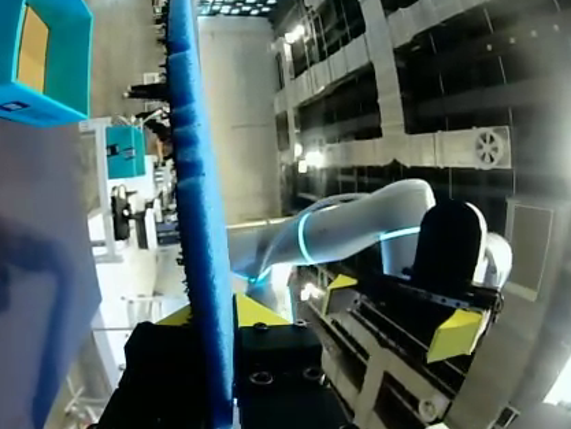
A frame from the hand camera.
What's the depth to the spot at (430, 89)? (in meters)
About 4.791 m.
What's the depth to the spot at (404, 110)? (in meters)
About 5.327 m.
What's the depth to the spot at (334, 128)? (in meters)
About 7.508 m.
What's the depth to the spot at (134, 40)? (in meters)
About 4.934 m.
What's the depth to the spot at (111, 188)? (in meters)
About 1.349 m.
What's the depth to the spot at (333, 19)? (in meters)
About 6.522 m.
